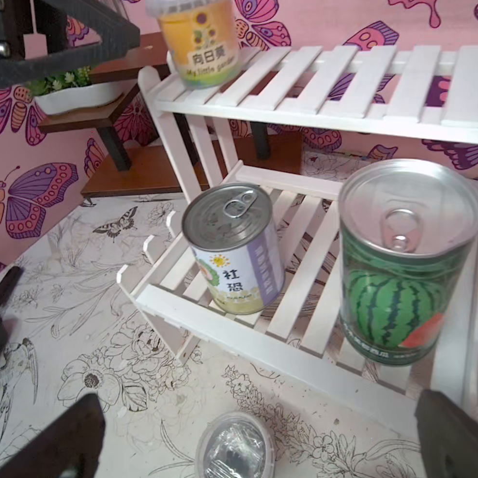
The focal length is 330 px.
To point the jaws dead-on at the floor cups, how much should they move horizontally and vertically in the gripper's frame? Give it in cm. 2.4 to the left, 20.7 down
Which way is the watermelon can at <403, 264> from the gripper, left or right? right
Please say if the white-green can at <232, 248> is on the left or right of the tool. left
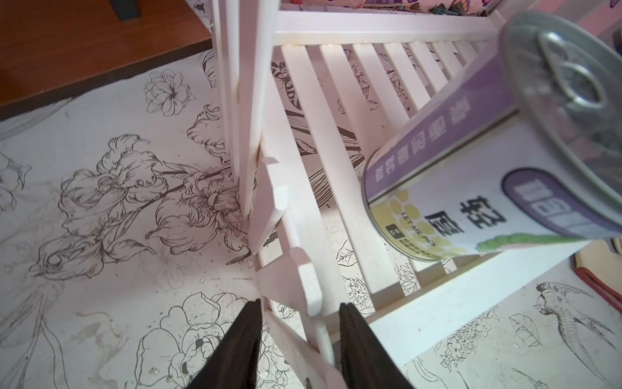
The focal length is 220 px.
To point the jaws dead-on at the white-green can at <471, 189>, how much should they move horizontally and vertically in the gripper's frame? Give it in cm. 5.7 to the right, 5.5 up
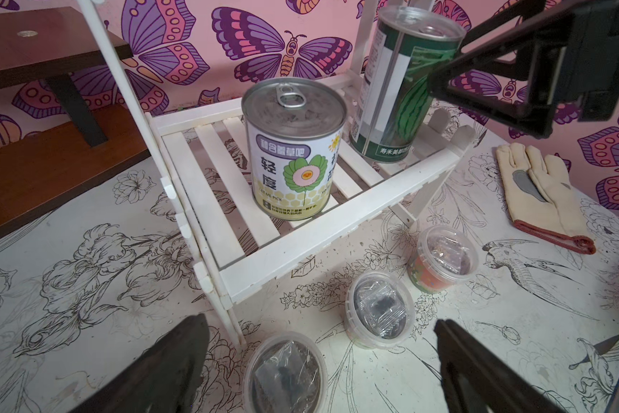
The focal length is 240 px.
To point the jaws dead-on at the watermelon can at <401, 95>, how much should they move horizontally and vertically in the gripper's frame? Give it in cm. 7.1 to the right, 6.5 up
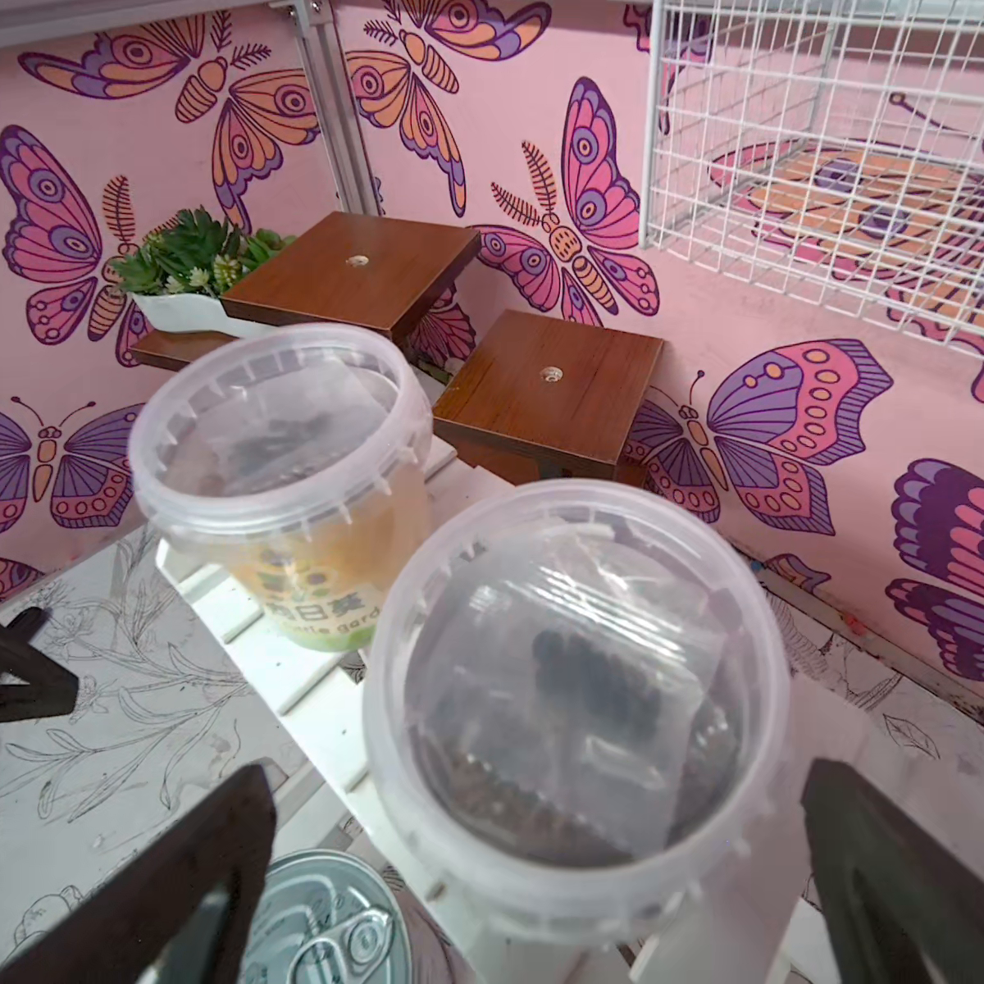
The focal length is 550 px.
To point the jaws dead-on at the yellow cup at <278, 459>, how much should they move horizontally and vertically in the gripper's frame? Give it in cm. 6.2 to the left, 3.5 up
